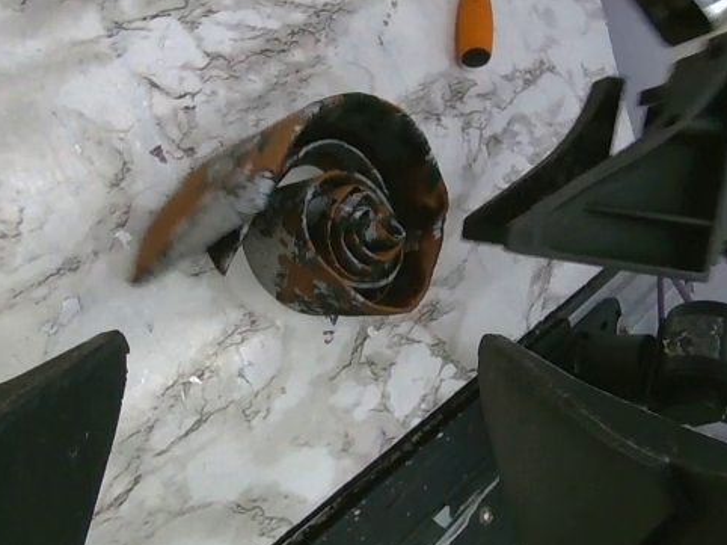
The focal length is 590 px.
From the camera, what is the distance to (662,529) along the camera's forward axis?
0.07m

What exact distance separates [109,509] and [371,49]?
31.7 centimetres

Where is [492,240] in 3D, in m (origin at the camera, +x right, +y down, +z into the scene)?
(0.069, -0.017, 0.324)

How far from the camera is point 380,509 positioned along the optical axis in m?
0.36

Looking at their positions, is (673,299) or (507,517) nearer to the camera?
(507,517)

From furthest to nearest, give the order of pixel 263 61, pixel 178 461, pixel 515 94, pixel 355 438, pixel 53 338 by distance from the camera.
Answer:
pixel 515 94, pixel 355 438, pixel 263 61, pixel 178 461, pixel 53 338

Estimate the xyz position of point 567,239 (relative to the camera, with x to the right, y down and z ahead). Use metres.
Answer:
(0.086, -0.014, 0.256)

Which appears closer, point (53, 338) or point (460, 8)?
point (53, 338)

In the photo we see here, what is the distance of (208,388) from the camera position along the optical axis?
0.29m

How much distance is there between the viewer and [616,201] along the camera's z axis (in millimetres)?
254

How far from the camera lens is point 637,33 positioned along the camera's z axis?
68.4 cm

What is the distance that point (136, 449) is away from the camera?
0.26m

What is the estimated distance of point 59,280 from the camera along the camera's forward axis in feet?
0.81

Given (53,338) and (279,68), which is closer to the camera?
(53,338)

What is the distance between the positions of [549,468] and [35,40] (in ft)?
0.86

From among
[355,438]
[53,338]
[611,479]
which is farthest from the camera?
[355,438]

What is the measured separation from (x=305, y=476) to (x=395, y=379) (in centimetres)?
9.0

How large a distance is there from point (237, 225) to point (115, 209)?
62mm

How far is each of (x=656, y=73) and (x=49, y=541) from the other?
753mm

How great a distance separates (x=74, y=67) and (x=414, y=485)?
31.1cm

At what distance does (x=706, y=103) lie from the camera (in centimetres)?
23.9

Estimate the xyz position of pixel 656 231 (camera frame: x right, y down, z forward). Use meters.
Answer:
(0.124, -0.017, 0.257)

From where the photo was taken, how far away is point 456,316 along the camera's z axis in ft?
1.43
